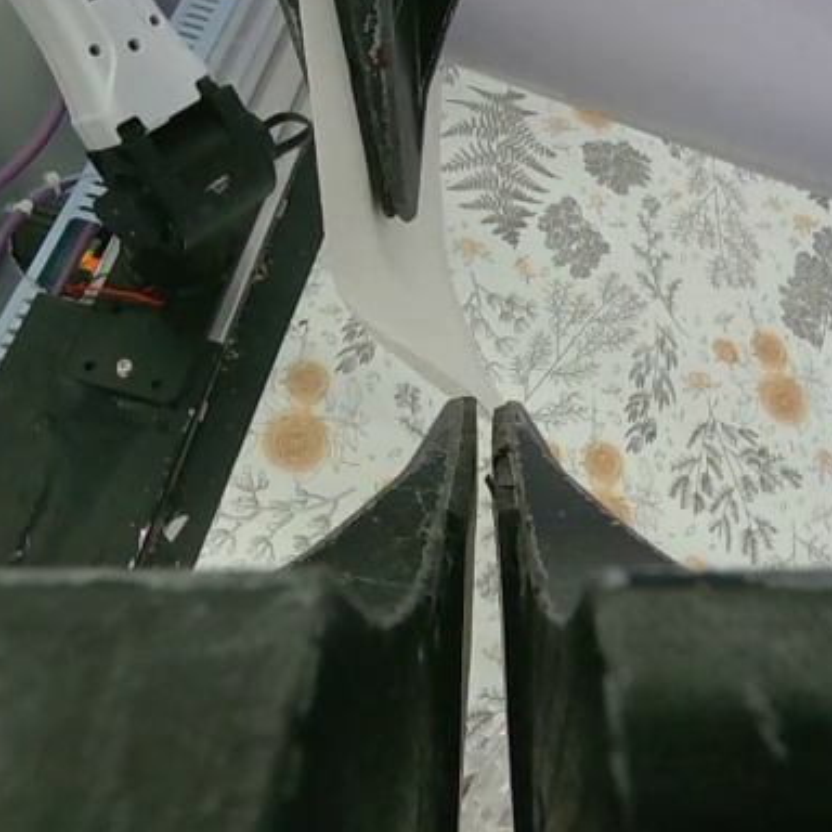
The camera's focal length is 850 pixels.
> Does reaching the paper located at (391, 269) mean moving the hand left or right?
Left, judging by the image.
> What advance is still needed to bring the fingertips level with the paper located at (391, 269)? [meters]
0.030 m.
